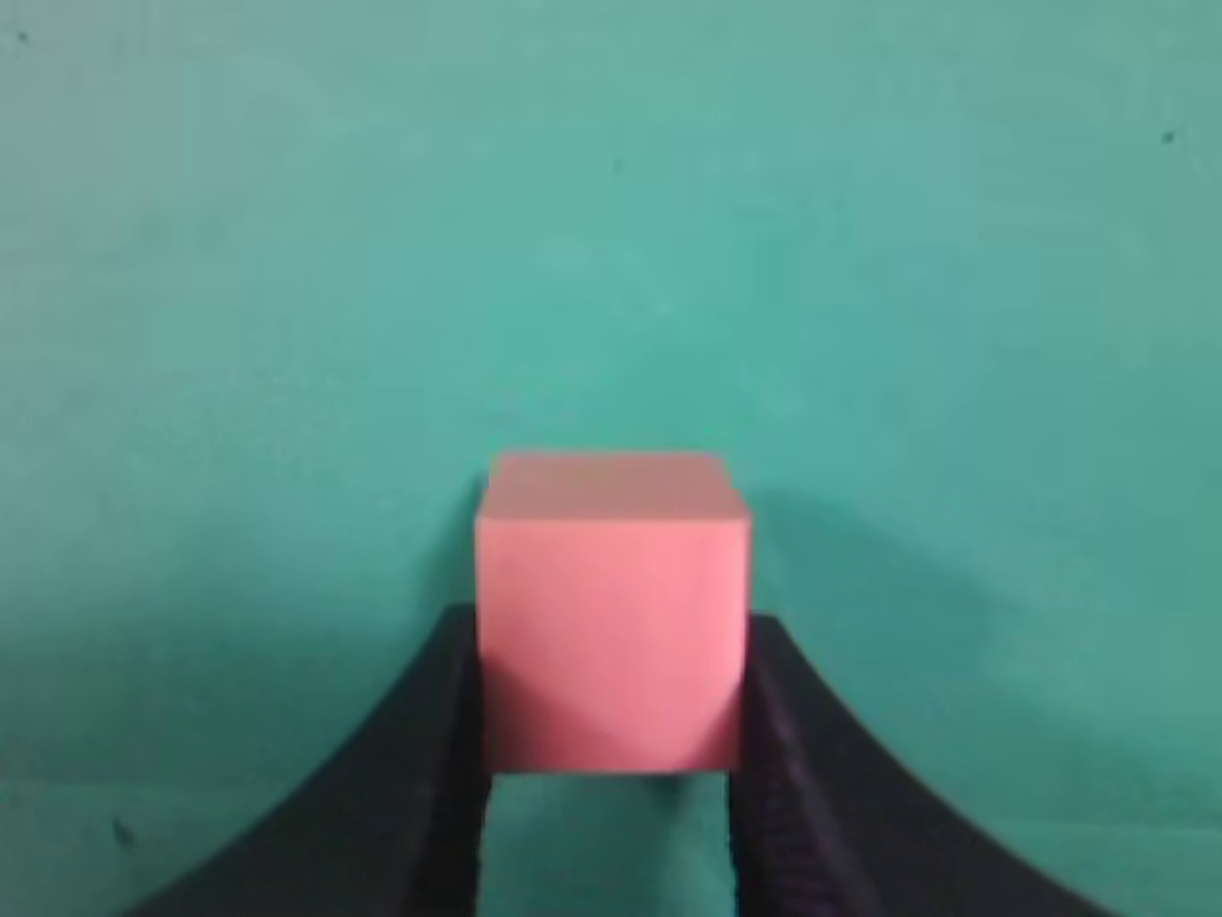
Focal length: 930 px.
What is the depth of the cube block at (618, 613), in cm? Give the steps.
True span ≈ 3.3 cm
Edge pixels: (478, 613), (747, 613)
Span in pixels = 747 - 478 = 269 px
Distance from the camera = focal length × true span / span in pixels = 930 × 3.3 / 269 = 11.4 cm
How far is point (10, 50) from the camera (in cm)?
13.9
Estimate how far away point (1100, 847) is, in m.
0.15
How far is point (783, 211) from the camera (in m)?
0.14
